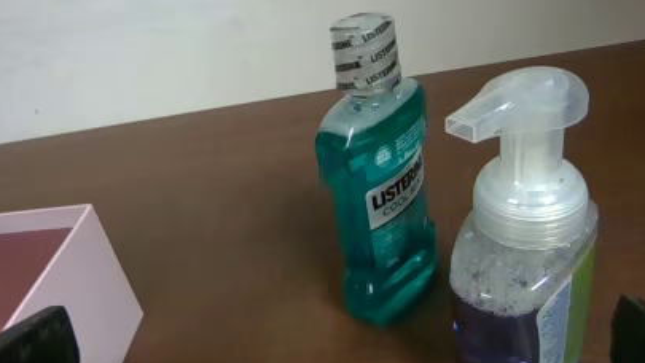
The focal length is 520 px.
Prompt: How far off is the spot at pixel x=637, y=249 from whoever took this picture? No need to be exact.
Response: 33 cm.

Prompt: Is the spot at pixel x=46, y=339 farther from the camera than the spot at pixel x=454, y=306? True or false?
Response: False.

Prompt: Checking: how far is the spot at pixel x=454, y=306 from the spot at pixel x=504, y=188? No need to be exact.
Response: 5 cm.

